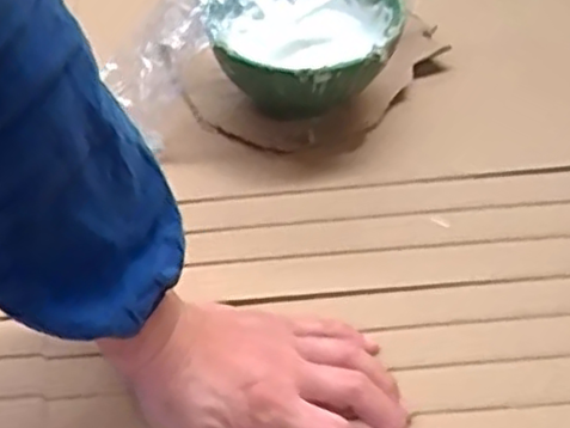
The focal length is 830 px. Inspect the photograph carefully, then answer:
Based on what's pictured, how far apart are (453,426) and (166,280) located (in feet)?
0.610

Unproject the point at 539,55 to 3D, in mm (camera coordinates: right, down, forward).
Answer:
(312, -197, 1104)

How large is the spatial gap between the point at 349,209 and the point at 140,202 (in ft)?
0.664

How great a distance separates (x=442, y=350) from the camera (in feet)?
1.652

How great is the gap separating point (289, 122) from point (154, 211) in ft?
0.665

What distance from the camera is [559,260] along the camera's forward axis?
1.800 feet

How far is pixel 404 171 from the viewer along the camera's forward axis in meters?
0.595

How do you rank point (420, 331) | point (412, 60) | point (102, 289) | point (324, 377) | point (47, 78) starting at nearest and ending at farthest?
point (47, 78) < point (102, 289) < point (324, 377) < point (420, 331) < point (412, 60)

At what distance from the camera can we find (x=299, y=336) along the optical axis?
46.7 centimetres

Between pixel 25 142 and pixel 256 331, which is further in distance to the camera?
pixel 256 331

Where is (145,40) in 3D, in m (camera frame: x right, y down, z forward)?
(-0.097, -0.121, 0.572)

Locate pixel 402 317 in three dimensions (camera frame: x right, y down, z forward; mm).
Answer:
(69, 63, 515)

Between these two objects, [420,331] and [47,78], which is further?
[420,331]

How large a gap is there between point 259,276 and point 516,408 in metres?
0.166

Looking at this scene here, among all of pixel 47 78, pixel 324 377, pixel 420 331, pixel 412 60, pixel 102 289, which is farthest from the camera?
pixel 412 60

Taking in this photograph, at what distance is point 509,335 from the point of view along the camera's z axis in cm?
51.5

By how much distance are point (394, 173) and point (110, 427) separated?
26.4cm

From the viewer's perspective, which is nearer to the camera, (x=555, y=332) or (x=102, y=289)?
(x=102, y=289)

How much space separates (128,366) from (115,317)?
0.060 metres

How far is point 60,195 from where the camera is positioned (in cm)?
35.1

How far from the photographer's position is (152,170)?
40.0cm

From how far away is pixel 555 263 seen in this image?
1.794 feet

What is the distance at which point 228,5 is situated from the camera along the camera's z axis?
0.568m
